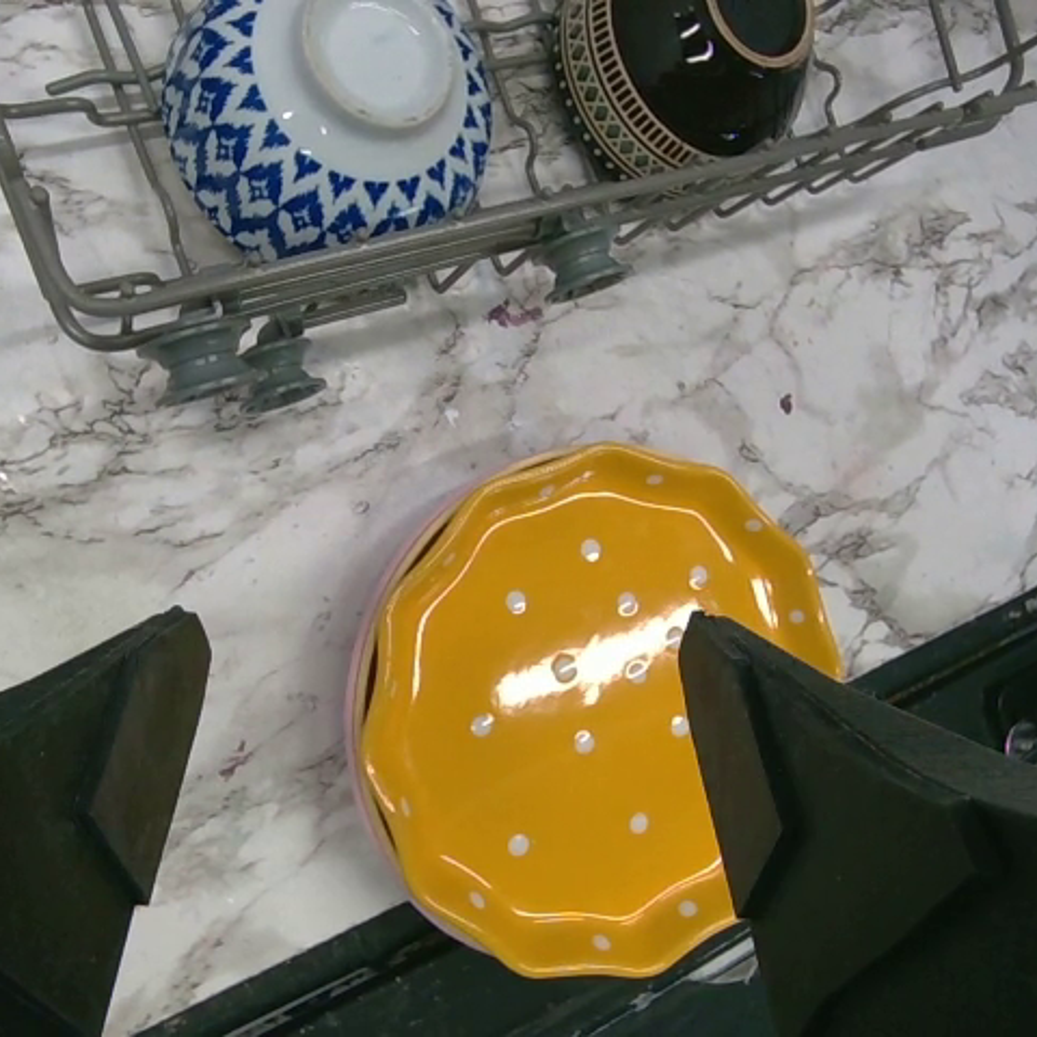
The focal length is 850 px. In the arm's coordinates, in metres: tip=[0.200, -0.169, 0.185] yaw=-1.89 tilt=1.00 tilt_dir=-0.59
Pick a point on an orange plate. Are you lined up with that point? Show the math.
Orange plate: pixel (528, 755)
Spot straight below the gripper: (277, 612)
Gap right in the image ≈ 0.089 m
Gap up in the image ≈ -0.052 m
Image right, in the arm's axes = (cos(yaw), sin(yaw)) = (cos(-1.89), sin(-1.89)) = (-0.314, -0.949)
Image up, in the arm's axes = (-sin(yaw), cos(yaw)) = (0.949, -0.314)
Move = gap right × image right + gap up × image up = 0.089 × (-0.314, -0.949) + (-0.052) × (0.949, -0.314) = (-0.077, -0.068) m
Target = tip + move = (0.200, -0.169) + (-0.077, -0.068) = (0.123, -0.237) m
Distance to move = √((-0.077)² + (-0.068)²) = 0.103 m
Lined up (within 0.02 m)? 0.103 ≥ 0.02, so no
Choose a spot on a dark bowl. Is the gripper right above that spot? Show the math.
Dark bowl: pixel (668, 81)
Spot straight below the gripper: (277, 612)
Gap right in the image ≈ 0.129 m
Gap up in the image ≈ 0.199 m
Image right, in the arm's axes = (cos(yaw), sin(yaw)) = (cos(-1.89), sin(-1.89)) = (-0.314, -0.949)
Image up, in the arm's axes = (-sin(yaw), cos(yaw)) = (0.949, -0.314)
Move = gap right × image right + gap up × image up = 0.129 × (-0.314, -0.949) + 0.199 × (0.949, -0.314) = (0.148, -0.185) m
Target = tip + move = (0.200, -0.169) + (0.148, -0.185) = (0.348, -0.354) m
Distance to move = √(0.148² + (-0.185)²) = 0.237 m
Lined up (within 0.02 m)? 0.237 ≥ 0.02, so no
